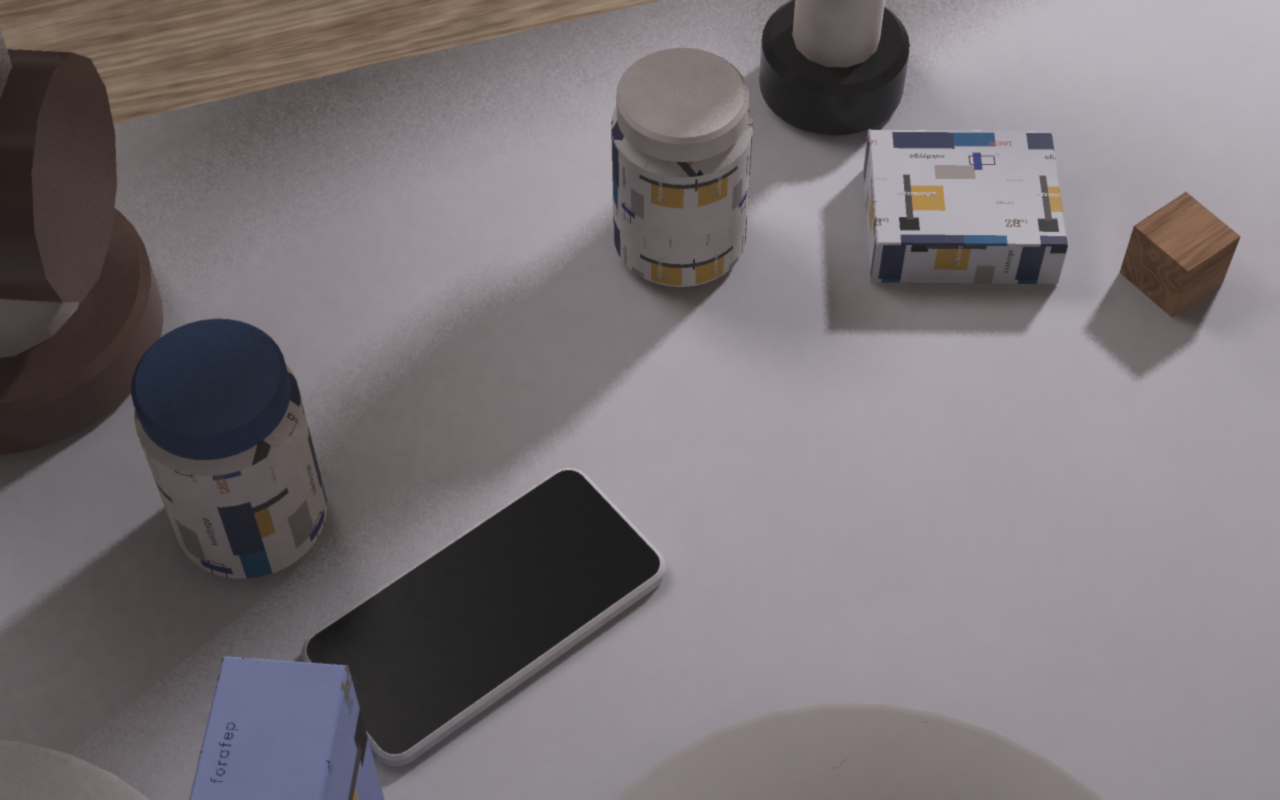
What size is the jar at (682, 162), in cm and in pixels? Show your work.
Physical size ≈ 10.9 cm
Endpoints: (682, 48), (682, 286)
Apparent size = 286 - 48 = 238 px
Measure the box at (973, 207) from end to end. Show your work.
Physical size ≈ 8.9 cm
Endpoints: (866, 207), (1061, 207)
Apparent size = 1061 - 866 = 195 px
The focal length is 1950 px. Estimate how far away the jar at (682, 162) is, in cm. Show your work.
Depth = focal length × physical size / apparent size = 1950 × 10.9 / 238 = 89.3 cm
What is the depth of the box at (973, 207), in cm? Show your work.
Depth = focal length × physical size / apparent size = 1950 × 8.9 / 195 = 89.0 cm
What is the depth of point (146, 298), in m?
0.854
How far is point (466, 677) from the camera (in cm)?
77.3
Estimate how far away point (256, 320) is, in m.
0.887
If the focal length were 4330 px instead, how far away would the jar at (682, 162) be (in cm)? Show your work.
Depth = focal length × physical size / apparent size = 4330 × 10.9 / 238 = 198.3 cm
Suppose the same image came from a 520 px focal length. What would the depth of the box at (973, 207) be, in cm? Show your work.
Depth = focal length × physical size / apparent size = 520 × 8.9 / 195 = 23.7 cm
